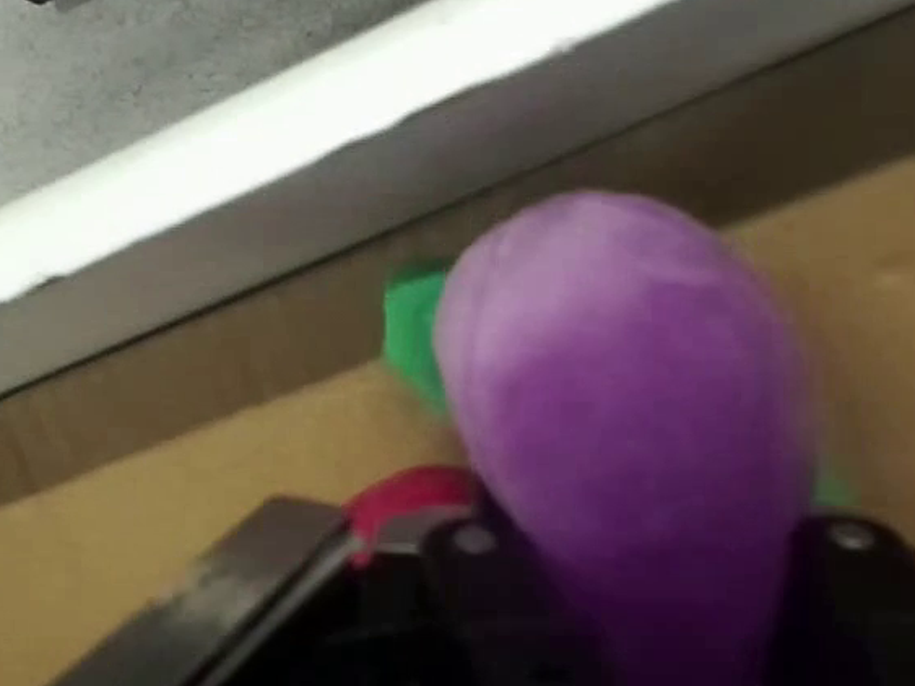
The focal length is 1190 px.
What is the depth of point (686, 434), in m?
0.13
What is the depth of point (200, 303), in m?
0.22
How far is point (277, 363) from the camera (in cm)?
22.6
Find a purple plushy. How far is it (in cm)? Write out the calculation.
Location: (613, 335)
Edges: (525, 531), (793, 342)
Apparent span = √((793 − 525)² + (531 − 342)²) = 328 px
Physical span ≈ 4.0 cm
Distance = focal length × physical span / apparent span = 1190 × 4.0 / 328 = 14.5 cm
